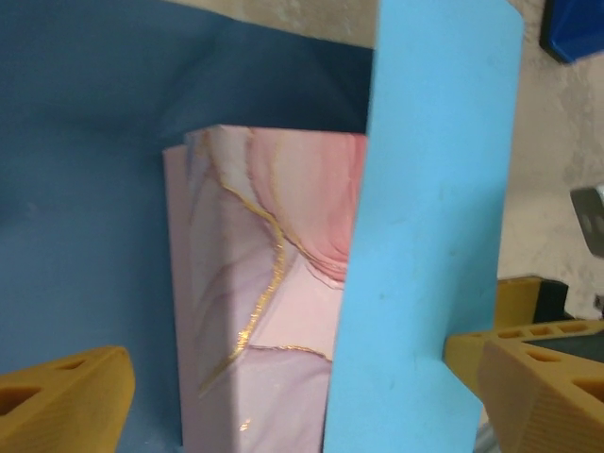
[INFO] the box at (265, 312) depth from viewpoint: 11.8 cm
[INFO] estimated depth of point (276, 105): 19.2 cm
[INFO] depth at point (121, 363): 9.0 cm
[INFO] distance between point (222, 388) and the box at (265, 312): 3.0 cm
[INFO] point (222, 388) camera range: 12.1 cm
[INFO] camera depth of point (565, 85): 39.0 cm
